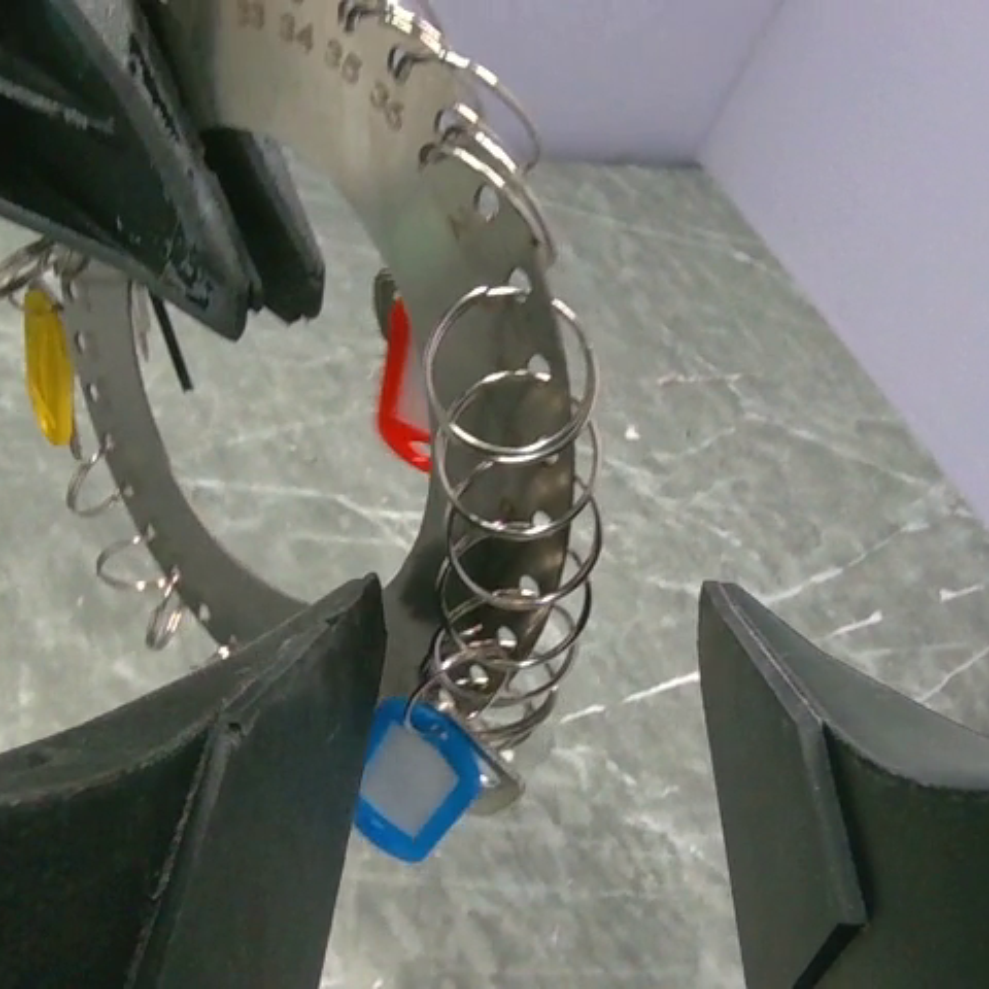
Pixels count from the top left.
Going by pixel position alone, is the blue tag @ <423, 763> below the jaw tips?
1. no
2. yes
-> 2
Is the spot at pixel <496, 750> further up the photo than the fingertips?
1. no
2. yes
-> 1
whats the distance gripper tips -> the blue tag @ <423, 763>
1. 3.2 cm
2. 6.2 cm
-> 1
